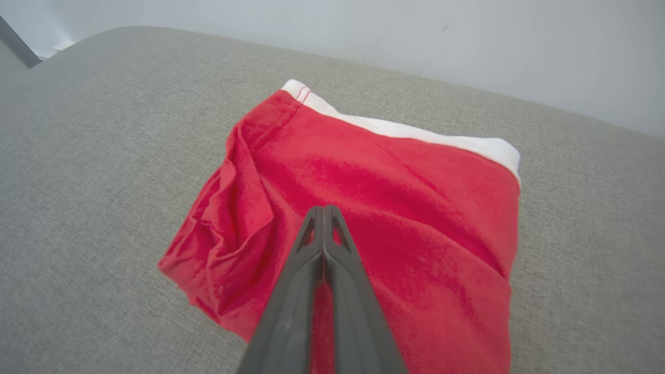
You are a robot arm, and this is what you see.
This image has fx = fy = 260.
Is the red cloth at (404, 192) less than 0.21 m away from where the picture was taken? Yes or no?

Yes

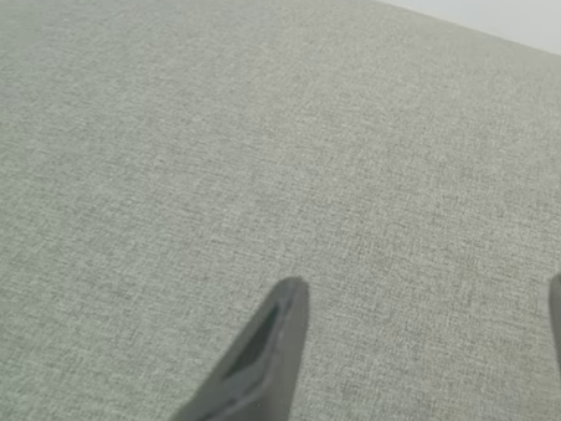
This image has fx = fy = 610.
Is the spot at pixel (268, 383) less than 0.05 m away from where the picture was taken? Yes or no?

No

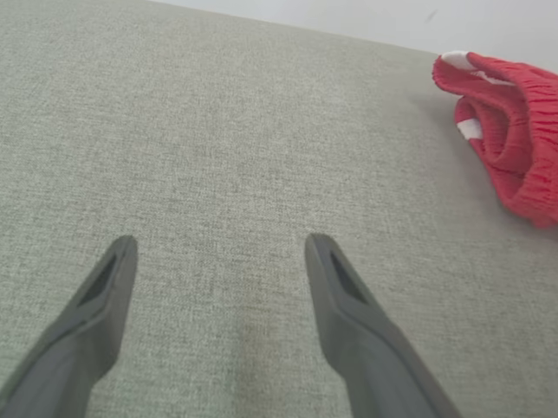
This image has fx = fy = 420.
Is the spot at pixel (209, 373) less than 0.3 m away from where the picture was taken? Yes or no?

Yes

